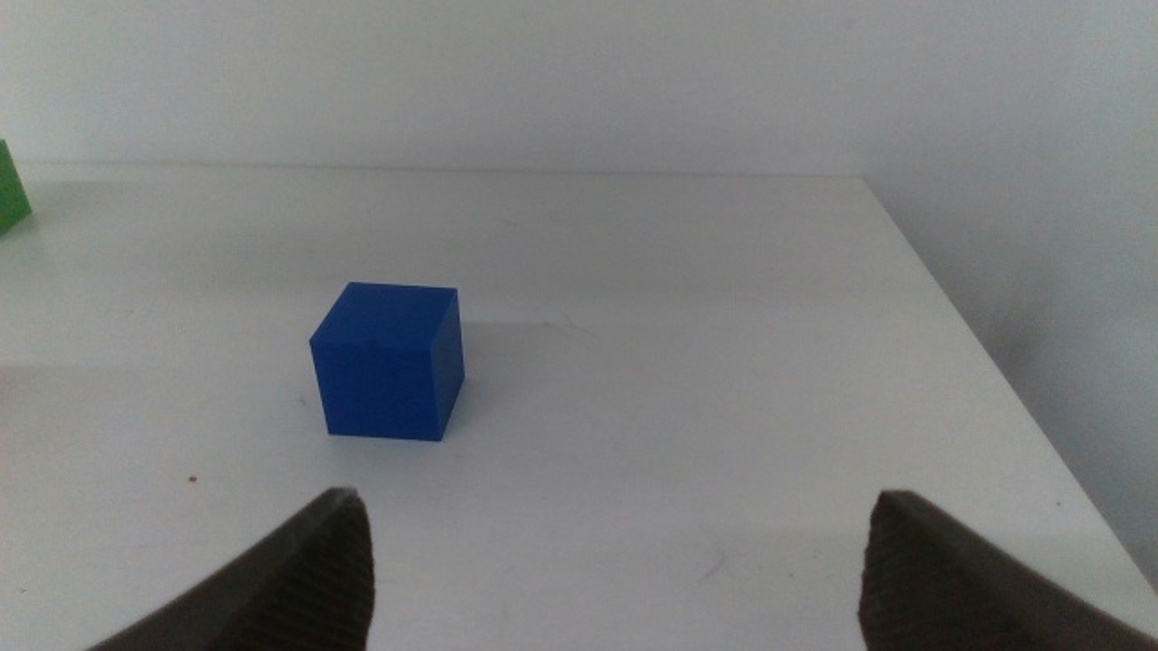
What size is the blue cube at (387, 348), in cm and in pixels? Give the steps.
Physical span ≈ 6.8 cm
Edge pixels: (382, 436), (391, 284)
Span in the image = √((391 - 382)² + (436 - 284)²) = 152 px
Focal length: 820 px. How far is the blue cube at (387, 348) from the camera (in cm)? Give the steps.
Distance from the camera = focal length × physical span / span in the image = 820 × 6.8 / 152 = 36.7 cm
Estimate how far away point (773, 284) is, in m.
0.488
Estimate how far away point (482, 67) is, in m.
0.601
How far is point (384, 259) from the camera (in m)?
0.510
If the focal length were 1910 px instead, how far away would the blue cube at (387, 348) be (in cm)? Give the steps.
Distance from the camera = focal length × physical span / span in the image = 1910 × 6.8 / 152 = 85.4 cm
